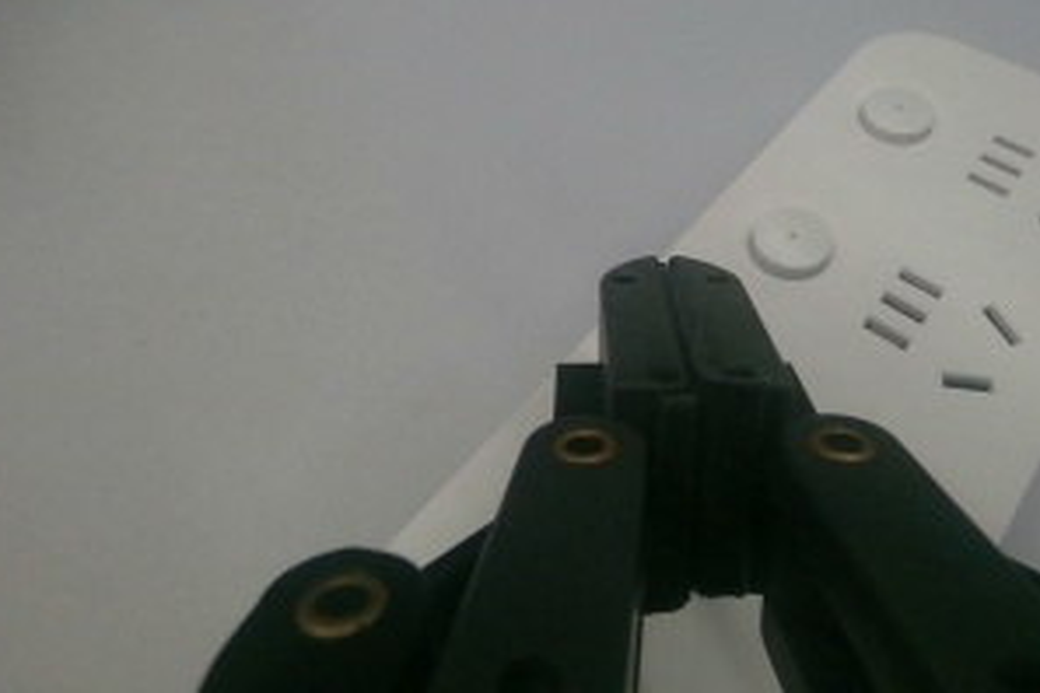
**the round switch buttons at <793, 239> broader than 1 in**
no

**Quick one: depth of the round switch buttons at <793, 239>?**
13.5 cm

